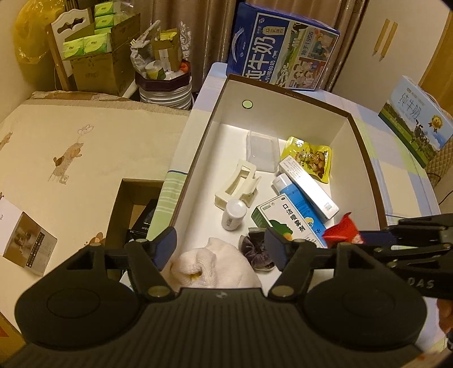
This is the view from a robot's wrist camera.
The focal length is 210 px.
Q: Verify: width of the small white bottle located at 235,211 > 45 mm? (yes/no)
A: No
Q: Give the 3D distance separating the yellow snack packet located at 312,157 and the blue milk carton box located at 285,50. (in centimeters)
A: 28.7 cm
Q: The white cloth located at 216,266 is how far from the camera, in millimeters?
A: 224 mm
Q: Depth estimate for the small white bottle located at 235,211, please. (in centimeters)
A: 25.8 cm
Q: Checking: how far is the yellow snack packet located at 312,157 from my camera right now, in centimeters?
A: 37.7 cm
